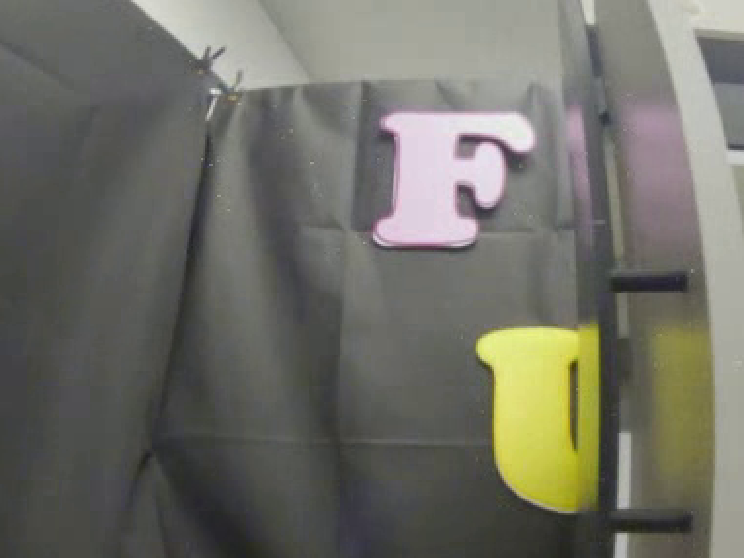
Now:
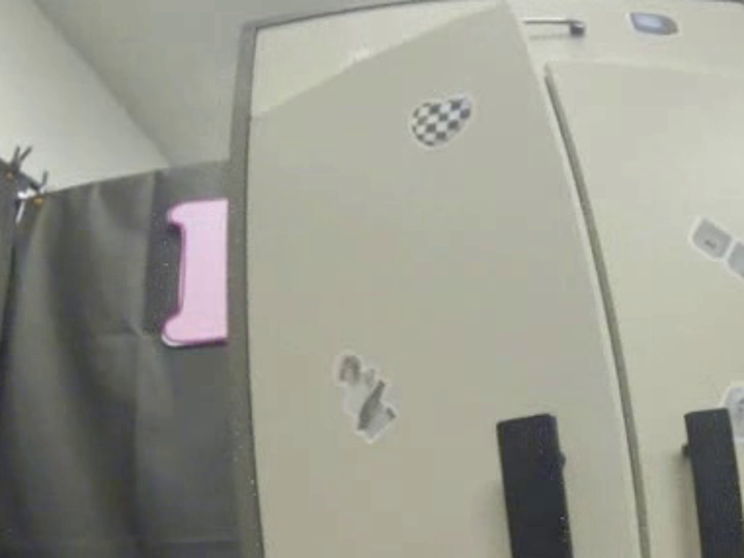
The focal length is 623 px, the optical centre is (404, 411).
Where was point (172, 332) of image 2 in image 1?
[385, 233]
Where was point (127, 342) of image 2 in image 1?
[335, 238]
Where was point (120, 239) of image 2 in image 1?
[326, 139]
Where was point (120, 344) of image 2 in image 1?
[327, 239]
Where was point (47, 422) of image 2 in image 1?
[242, 311]
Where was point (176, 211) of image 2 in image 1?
[390, 119]
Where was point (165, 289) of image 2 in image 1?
[377, 191]
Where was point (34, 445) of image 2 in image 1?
[224, 334]
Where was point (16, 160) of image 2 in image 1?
[207, 59]
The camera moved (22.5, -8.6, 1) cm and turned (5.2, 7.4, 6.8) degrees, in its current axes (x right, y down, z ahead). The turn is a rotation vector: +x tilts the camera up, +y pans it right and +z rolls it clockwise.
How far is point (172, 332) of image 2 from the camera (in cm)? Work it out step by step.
Match in image 1: (385, 233)
Lens distortion: too large to triangulate
Depth ≈ 113.3 cm
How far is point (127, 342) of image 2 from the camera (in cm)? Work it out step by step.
Match in image 1: (335, 238)
Lens distortion: too large to triangulate
Depth ≈ 111.6 cm
